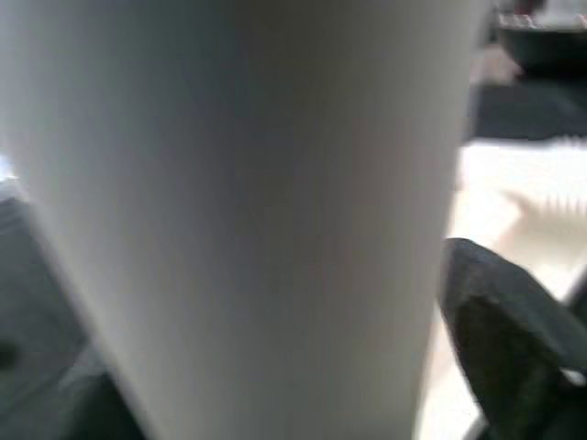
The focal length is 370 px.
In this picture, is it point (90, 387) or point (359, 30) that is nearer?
point (359, 30)

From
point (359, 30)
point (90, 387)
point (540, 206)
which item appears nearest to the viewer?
point (359, 30)

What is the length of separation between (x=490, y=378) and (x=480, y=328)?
0.011 m

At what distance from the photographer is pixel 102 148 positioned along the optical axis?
39 millimetres

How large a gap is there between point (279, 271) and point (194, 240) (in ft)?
0.042

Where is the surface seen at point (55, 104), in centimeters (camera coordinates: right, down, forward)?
(-2.5, -1.1, 3.8)

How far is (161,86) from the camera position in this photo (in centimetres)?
3.5

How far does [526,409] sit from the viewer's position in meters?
0.061

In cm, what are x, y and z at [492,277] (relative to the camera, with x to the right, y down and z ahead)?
(3.3, 1.0, 6.2)

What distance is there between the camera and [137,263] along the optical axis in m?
0.048

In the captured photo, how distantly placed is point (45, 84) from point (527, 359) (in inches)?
2.95

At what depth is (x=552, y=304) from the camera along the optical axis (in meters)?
0.060

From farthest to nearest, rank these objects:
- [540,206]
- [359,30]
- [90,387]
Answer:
[540,206], [90,387], [359,30]

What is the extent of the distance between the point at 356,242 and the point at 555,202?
228mm

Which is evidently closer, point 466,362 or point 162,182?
point 162,182

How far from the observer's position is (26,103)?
0.130ft

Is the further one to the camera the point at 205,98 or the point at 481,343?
the point at 481,343

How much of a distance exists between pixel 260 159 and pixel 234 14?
14 mm

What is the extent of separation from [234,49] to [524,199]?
0.245m

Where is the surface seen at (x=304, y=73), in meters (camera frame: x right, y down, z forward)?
(0.001, -0.014, 0.036)

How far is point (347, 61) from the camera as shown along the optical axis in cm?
3.6

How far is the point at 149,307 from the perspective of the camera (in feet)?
0.174

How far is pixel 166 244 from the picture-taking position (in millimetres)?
45
